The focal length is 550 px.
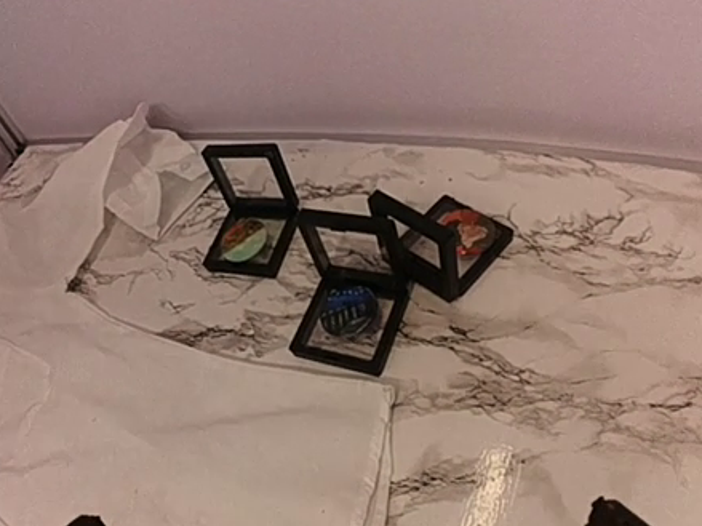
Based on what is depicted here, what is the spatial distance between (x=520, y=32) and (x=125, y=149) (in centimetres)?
42.1

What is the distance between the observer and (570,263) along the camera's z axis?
0.395 meters

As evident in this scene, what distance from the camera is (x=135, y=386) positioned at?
15.87 inches

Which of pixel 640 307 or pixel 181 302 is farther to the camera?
pixel 181 302

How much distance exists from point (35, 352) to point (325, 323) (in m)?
0.277

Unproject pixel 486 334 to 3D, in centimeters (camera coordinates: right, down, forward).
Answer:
(9.5, 5.0, 37.5)

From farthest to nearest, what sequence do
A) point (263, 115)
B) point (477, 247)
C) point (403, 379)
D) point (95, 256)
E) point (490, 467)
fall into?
point (263, 115) > point (95, 256) > point (477, 247) > point (403, 379) > point (490, 467)

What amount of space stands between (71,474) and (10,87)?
23.36 inches

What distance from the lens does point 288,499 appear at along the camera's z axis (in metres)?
0.323

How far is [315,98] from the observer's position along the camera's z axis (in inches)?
21.32

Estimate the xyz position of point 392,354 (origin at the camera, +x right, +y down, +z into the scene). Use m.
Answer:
(0.029, 0.064, 0.383)

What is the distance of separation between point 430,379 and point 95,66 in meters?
0.536

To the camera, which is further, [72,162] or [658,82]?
[72,162]

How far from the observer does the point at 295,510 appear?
31.8 centimetres

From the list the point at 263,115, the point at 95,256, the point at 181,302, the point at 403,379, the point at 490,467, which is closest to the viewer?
the point at 490,467

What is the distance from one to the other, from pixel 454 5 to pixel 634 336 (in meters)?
0.291

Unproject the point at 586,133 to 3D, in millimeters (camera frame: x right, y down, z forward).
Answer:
(215, -119, 465)

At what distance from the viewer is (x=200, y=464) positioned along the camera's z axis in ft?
1.158

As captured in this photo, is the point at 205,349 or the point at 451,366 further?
the point at 205,349

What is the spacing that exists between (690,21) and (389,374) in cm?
35.7

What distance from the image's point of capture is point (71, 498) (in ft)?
1.162

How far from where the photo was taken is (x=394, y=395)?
35.8 cm

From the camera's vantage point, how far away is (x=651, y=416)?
1.014 ft
